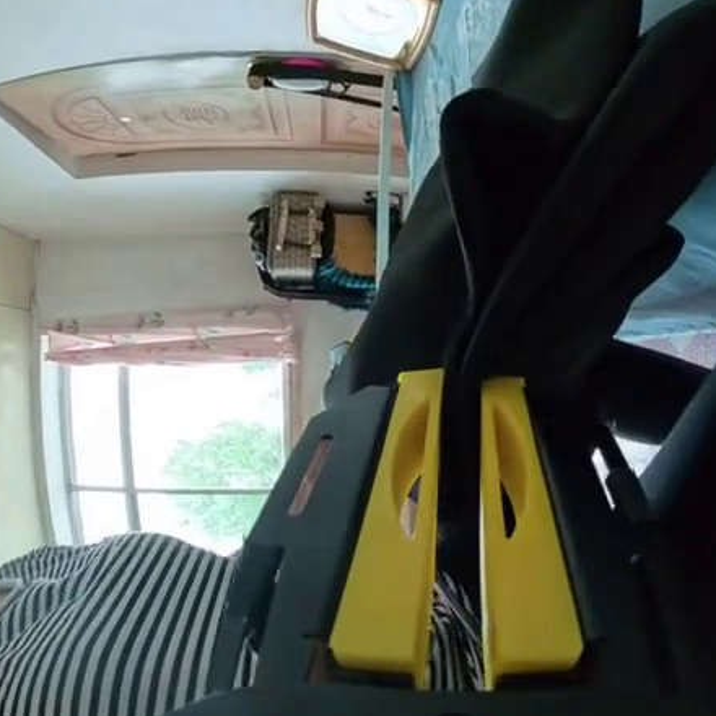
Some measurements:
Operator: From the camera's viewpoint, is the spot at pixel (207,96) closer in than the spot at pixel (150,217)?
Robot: Yes
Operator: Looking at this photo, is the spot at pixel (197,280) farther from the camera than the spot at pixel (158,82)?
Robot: Yes
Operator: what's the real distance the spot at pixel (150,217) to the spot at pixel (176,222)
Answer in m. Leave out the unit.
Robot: 0.22
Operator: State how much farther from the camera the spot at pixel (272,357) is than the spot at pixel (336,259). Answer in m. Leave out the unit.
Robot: 0.69
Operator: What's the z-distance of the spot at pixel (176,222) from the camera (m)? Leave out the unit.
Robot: 3.59
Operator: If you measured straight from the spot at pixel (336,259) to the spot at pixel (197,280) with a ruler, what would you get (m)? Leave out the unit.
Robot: 1.41
